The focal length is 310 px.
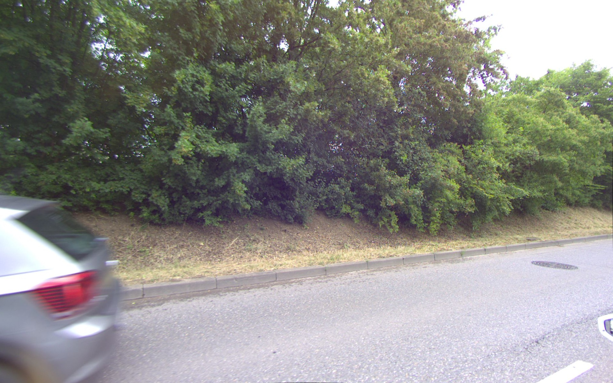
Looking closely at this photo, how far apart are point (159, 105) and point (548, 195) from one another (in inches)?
623

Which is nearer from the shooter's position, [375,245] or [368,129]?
[375,245]

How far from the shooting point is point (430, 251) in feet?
24.4

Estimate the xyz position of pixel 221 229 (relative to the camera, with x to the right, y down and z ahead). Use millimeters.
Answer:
(-1977, 783, 7113)

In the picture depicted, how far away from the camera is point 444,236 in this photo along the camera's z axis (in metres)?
9.89

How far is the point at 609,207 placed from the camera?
65.8 feet

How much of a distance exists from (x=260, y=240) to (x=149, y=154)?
9.43 feet

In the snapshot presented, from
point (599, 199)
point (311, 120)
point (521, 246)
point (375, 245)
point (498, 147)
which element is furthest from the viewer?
point (599, 199)

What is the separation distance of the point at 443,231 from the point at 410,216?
1.89 m

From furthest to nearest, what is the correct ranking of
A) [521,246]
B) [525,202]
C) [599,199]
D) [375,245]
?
[599,199], [525,202], [521,246], [375,245]

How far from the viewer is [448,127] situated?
1181 centimetres

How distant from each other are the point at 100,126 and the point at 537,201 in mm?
18435

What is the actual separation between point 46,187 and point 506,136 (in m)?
14.0

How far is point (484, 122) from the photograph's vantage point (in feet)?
37.0

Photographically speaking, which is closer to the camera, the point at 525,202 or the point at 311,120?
the point at 311,120

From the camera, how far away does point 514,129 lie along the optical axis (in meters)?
12.6

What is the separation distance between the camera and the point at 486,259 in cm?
735

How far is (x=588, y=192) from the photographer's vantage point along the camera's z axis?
753 inches

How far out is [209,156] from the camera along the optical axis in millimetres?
6948

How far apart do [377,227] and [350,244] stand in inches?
66.2

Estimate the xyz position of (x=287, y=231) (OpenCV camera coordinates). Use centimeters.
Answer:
(-52, 89, 780)

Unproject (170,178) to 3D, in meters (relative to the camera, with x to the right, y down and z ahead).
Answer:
(-2.80, -0.29, 6.36)

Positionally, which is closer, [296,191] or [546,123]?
[296,191]
